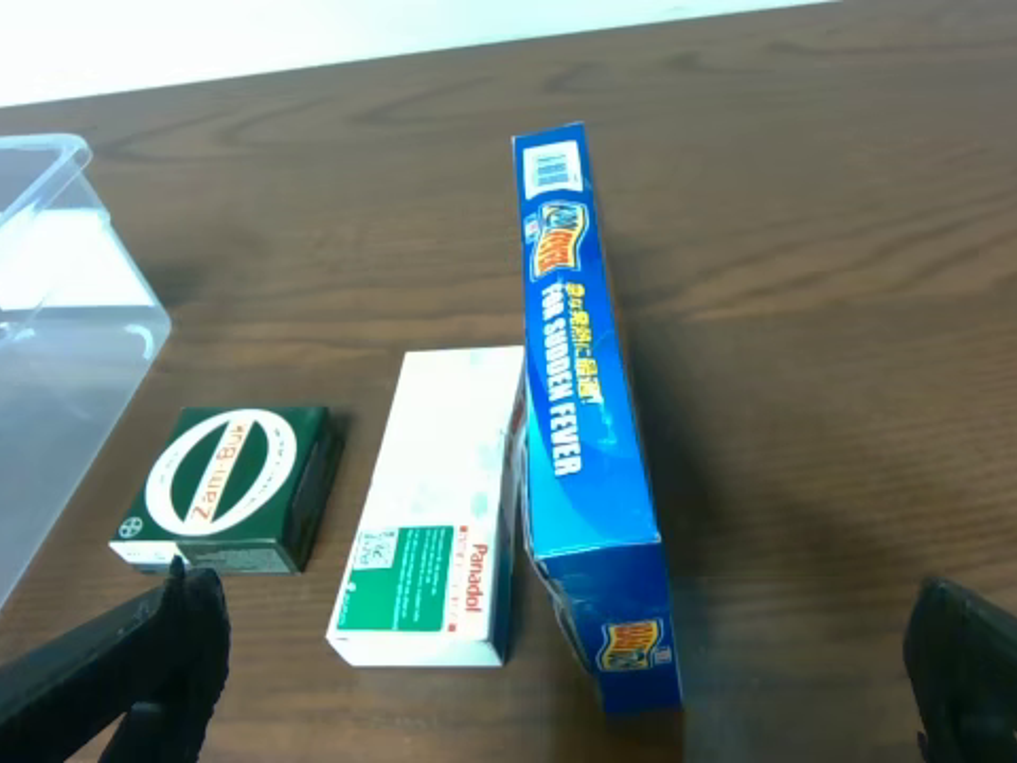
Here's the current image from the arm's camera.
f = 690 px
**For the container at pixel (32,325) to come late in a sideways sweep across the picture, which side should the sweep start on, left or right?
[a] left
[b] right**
b

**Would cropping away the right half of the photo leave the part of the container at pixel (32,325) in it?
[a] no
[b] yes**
b

